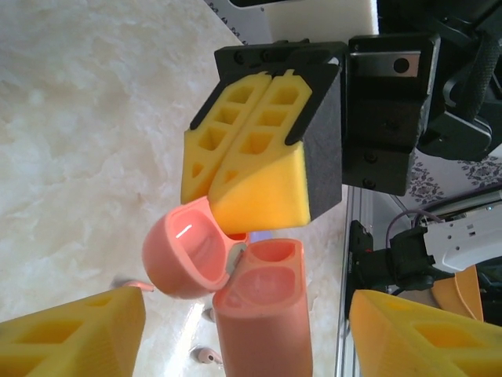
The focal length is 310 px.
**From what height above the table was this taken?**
0.288 meters

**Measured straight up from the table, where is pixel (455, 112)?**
0.265 meters

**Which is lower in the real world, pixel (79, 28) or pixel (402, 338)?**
pixel (79, 28)

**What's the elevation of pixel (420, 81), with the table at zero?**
0.268 meters

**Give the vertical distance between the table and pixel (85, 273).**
0.000 meters

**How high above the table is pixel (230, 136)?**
0.216 meters

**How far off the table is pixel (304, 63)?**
0.240 meters

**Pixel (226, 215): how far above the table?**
0.213 meters

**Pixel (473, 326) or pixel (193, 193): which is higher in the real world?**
pixel (473, 326)

